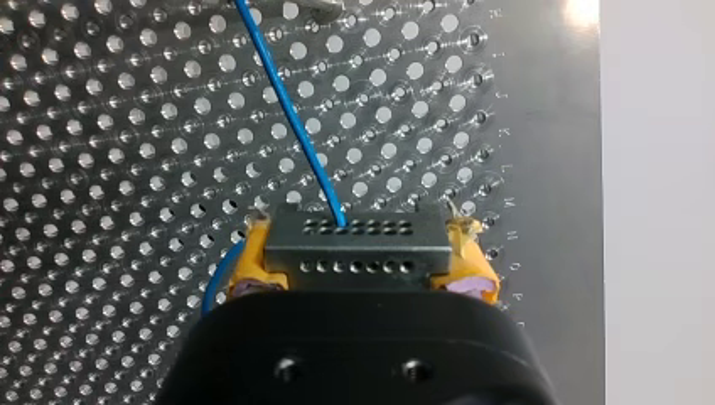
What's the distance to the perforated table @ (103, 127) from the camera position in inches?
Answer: around 12.9 in
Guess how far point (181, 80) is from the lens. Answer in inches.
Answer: around 12.3 in
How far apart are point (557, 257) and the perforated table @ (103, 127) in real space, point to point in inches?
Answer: around 11.9 in
